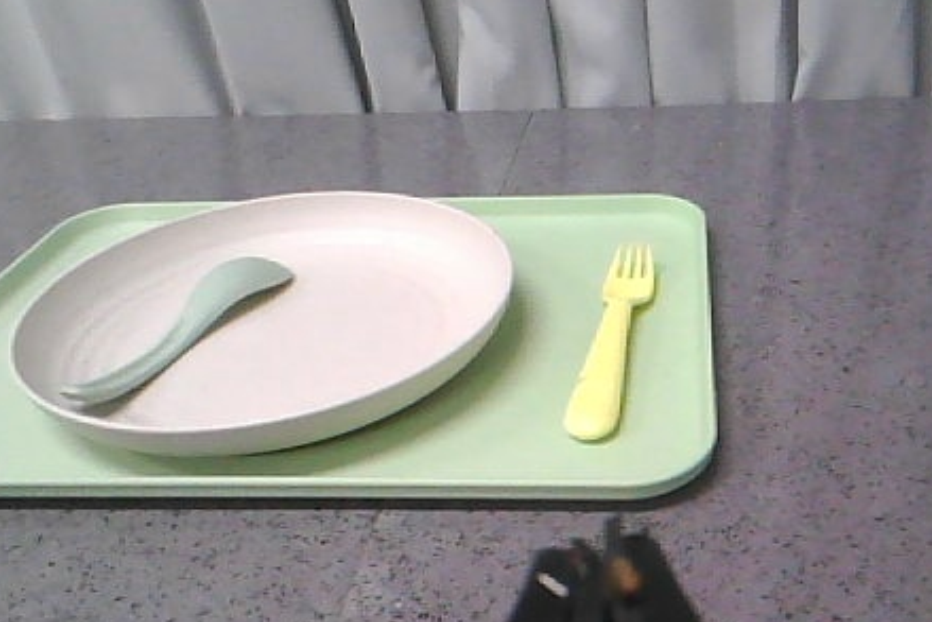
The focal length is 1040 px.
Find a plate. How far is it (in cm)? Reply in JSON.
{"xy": [395, 298], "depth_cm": 53.5}
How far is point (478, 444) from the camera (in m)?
0.426
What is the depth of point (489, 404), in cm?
45.0
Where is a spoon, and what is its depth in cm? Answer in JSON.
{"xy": [238, 279], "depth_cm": 53.1}
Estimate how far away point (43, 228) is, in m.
0.653
